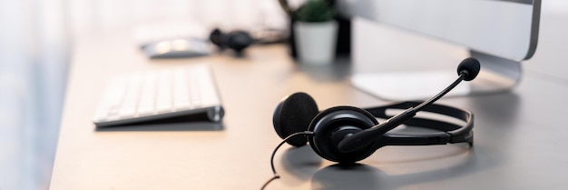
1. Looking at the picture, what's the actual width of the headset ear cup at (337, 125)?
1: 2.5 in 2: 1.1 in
1
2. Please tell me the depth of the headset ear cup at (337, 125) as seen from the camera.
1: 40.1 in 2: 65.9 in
1
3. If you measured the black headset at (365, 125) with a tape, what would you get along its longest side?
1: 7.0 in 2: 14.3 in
1
